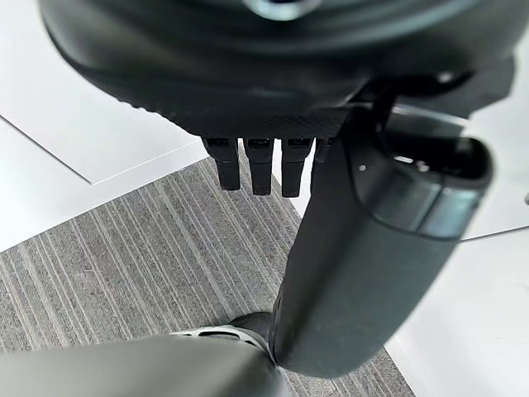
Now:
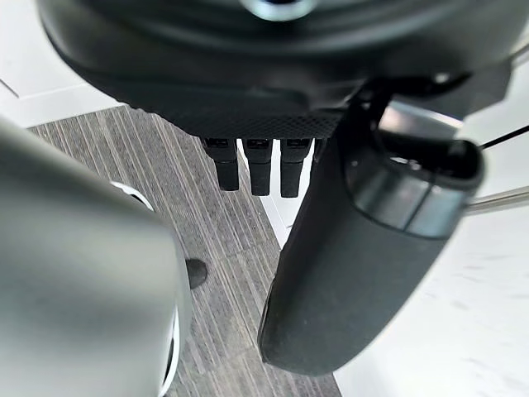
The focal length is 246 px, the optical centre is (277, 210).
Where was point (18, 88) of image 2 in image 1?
[91, 177]
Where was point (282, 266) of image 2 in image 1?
on the gripper
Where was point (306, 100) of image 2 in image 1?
on the gripper
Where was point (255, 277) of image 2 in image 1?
hidden
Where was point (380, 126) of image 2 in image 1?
moved
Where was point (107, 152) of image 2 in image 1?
[169, 217]
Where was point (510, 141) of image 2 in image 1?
out of view
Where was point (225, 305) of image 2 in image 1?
hidden
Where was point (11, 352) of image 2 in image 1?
out of view
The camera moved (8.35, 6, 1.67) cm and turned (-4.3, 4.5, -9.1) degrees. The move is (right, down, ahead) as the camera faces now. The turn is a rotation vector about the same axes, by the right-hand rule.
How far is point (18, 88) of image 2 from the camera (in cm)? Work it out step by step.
Same point in image 1: (91, 177)
Lens distortion: too large to triangulate
Depth by eye ≈ 43.8 cm
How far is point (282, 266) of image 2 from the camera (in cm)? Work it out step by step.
Same point in image 1: it moves with the camera, so can't triangulate
Depth by eye ≈ 6.9 cm
